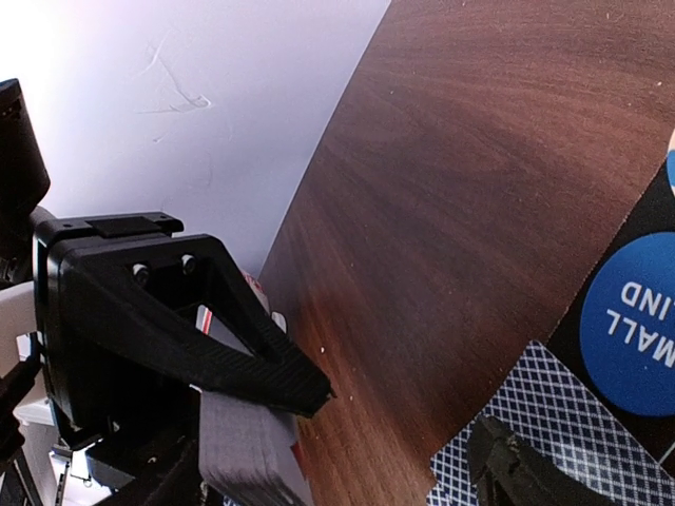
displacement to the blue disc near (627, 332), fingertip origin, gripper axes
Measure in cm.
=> 7.4 right; 3.8 up; 0.5 back
